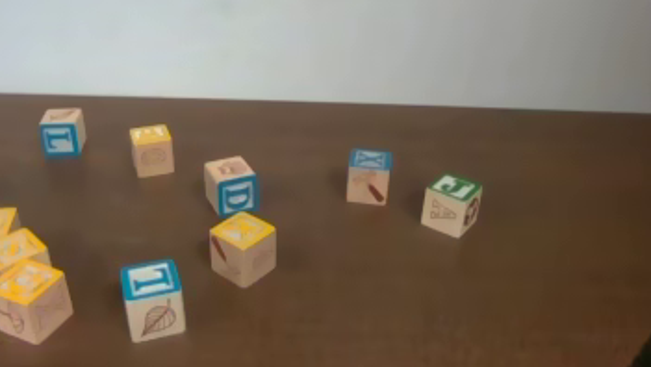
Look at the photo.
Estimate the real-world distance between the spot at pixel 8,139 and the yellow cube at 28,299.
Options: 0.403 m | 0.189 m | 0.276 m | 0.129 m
0.276 m
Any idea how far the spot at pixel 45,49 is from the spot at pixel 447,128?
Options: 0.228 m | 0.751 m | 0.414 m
0.414 m
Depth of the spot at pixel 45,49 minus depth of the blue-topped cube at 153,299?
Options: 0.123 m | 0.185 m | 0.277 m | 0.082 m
0.277 m
